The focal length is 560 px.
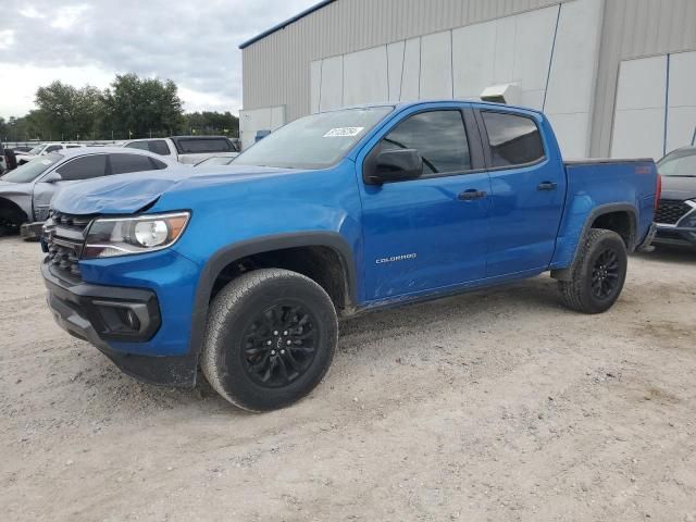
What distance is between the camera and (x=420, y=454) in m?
2.88

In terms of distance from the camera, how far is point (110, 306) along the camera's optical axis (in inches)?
112

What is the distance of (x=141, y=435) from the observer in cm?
308

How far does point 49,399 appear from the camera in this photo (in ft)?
11.4

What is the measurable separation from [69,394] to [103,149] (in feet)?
25.0

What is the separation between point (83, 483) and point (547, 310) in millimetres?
4241

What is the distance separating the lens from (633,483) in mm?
2627

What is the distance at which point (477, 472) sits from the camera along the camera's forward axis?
8.91 feet

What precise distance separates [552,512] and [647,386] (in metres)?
1.70

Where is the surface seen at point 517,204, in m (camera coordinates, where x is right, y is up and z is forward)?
(1.32, 0.44, 4.35)

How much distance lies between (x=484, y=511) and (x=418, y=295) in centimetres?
172

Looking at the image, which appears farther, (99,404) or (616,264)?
(616,264)

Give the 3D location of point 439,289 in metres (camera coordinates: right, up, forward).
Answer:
(0.66, -0.21, 4.04)

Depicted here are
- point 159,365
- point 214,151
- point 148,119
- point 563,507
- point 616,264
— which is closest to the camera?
point 563,507

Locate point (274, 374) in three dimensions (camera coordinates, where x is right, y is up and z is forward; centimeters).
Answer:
(-43, -66, 327)

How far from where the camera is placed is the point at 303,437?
120 inches

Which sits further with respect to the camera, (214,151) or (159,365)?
(214,151)

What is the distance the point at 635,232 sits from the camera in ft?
18.0

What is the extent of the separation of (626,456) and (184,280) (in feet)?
7.98

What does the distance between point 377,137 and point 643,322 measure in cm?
318

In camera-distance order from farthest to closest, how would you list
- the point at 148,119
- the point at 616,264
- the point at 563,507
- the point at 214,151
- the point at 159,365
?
the point at 148,119
the point at 214,151
the point at 616,264
the point at 159,365
the point at 563,507

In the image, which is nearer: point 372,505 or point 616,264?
point 372,505

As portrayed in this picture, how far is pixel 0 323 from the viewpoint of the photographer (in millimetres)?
4945
